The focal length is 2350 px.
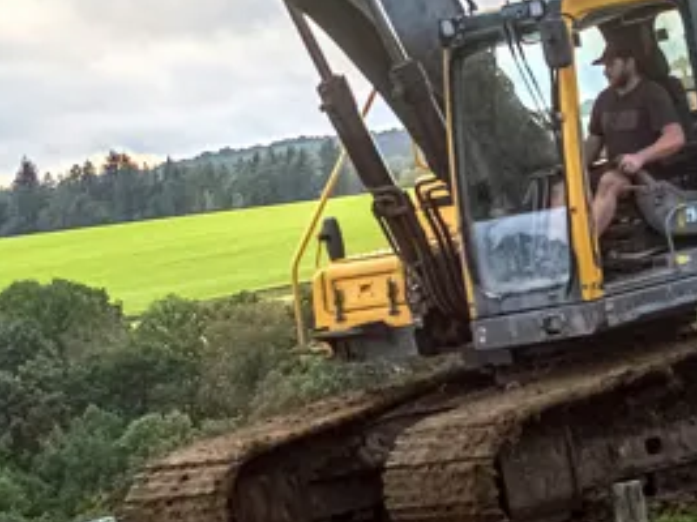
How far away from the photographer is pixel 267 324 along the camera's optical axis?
180 ft

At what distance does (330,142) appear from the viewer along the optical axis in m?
17.5

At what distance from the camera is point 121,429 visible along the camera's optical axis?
5013cm

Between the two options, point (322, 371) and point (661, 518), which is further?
point (322, 371)

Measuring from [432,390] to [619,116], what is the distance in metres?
2.68

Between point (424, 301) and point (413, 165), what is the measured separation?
99 cm

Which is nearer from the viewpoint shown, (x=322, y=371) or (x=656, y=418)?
(x=656, y=418)

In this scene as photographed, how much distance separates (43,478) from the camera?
157 feet

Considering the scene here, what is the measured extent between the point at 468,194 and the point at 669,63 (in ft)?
5.05

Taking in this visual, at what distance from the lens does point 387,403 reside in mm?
16362

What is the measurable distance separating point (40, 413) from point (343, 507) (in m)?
35.7

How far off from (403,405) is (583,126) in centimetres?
268

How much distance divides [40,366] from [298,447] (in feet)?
123

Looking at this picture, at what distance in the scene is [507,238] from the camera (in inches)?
593

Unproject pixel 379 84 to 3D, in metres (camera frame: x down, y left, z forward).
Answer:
(-1.21, -0.22, 16.16)

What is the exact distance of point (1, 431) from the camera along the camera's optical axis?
51.3 meters

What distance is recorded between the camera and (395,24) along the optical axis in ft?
52.1

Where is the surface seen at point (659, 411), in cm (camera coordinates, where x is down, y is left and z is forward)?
(97, -201, 1533)

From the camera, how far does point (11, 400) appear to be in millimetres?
51593

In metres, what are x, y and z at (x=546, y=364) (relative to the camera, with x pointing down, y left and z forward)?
(0.69, -1.32, 15.76)

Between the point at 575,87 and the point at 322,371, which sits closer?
the point at 575,87
